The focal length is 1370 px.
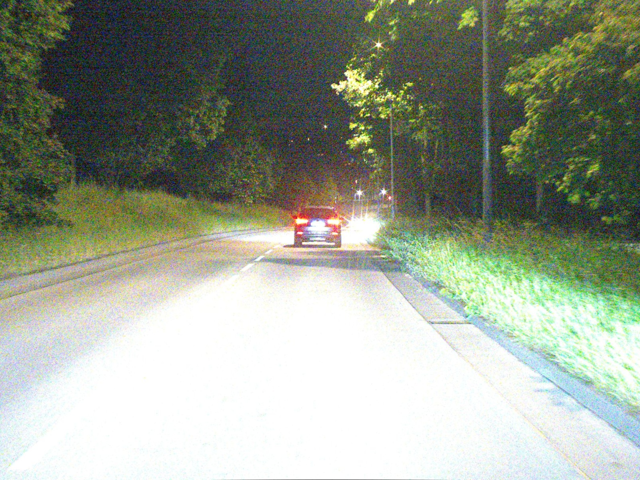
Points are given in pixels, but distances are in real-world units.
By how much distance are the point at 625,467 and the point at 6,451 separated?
3.73 metres

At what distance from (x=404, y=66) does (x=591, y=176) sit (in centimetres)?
2958

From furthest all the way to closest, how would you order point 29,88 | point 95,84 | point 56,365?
point 95,84 > point 29,88 > point 56,365

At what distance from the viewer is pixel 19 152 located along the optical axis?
29.5m

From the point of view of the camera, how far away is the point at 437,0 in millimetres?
26591

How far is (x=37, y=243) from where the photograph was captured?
2740 centimetres

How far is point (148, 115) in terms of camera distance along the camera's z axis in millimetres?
52277

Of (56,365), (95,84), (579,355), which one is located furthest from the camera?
(95,84)

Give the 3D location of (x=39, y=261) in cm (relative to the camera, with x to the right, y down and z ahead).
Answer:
(-555, 42, 2705)

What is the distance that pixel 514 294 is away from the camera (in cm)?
1582

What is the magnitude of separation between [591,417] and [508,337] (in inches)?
210

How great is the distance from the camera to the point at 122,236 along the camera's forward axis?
36843 mm

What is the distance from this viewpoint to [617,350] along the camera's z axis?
399 inches

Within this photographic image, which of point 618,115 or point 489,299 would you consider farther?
point 489,299

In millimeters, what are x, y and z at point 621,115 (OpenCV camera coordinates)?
(2945, -1207, 13402)

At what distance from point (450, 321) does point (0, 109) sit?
12372 millimetres

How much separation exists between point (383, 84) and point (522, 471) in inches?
1843

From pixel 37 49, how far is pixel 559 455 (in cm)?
1837

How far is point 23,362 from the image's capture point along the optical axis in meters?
13.0

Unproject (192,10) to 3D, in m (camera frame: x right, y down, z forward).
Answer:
(-5.03, -8.99, 54.01)

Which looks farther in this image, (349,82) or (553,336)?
(349,82)

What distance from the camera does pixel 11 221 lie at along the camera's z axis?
2866 cm

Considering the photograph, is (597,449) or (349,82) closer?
(597,449)
